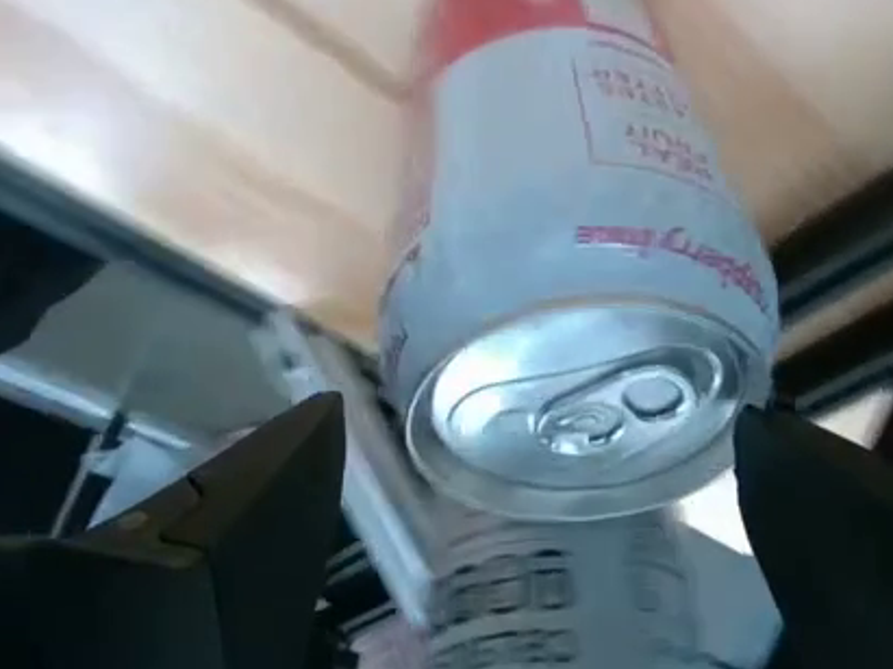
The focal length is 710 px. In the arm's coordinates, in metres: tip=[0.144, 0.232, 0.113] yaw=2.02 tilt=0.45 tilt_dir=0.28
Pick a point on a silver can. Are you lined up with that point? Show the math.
Silver can: pixel (581, 294)
Spot straight below the gripper: (560, 425)
Offset right in the picture ≈ 0.001 m
Offset up in the picture ≈ 0.026 m
Picture right, in the arm's axes = (cos(yaw), sin(yaw)) = (cos(2.02), sin(2.02)) = (-0.434, 0.901)
Picture up, in the arm's axes = (-sin(yaw), cos(yaw)) = (-0.901, -0.434)
Move = offset right × picture right + offset up × picture up = 0.001 × (-0.434, 0.901) + 0.026 × (-0.901, -0.434) = (-0.024, -0.010) m
Target = tip + move = (0.144, 0.232) + (-0.024, -0.010) = (0.120, 0.222) m
Distance to move = √((-0.024)² + (-0.010)²) = 0.026 m
Lined up (within 0.02 m)? 0.026 ≥ 0.02, so no
